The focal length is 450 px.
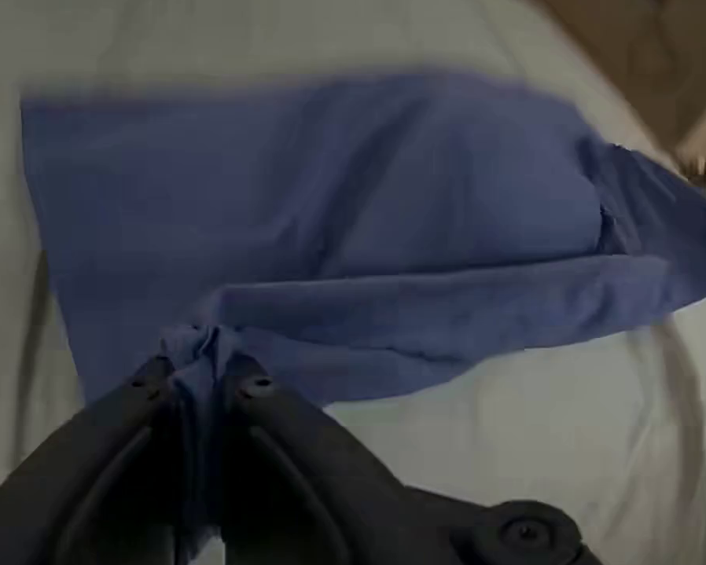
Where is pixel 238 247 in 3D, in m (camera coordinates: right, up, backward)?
(-0.056, 0.017, -0.214)

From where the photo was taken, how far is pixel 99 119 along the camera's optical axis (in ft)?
0.70

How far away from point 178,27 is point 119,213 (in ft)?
0.63

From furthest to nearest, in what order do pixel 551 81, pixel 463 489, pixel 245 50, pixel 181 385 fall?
pixel 551 81 > pixel 245 50 > pixel 463 489 > pixel 181 385

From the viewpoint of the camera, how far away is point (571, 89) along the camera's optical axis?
0.53 meters

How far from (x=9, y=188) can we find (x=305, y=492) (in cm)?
22.0

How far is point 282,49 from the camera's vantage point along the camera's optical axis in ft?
1.06

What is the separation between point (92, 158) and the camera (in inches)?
7.88

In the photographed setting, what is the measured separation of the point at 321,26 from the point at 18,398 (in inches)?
14.71

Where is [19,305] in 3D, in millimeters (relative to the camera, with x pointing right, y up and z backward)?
(-149, -18, -167)

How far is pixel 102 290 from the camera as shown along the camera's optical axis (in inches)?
7.10

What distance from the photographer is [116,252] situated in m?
0.19

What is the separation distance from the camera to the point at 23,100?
0.669 feet

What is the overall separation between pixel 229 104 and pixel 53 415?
20.5 cm

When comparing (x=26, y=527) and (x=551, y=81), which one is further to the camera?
(x=551, y=81)

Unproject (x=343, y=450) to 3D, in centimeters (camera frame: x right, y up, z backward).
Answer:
(0.0, -3.1, -8.2)

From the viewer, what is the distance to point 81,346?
0.563 ft

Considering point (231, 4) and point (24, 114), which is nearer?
point (24, 114)

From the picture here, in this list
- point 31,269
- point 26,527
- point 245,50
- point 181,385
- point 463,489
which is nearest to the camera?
point 26,527

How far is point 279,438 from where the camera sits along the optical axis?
8.3cm

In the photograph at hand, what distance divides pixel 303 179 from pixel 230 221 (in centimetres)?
5.0

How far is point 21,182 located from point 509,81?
1.483ft

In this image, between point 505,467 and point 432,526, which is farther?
point 505,467
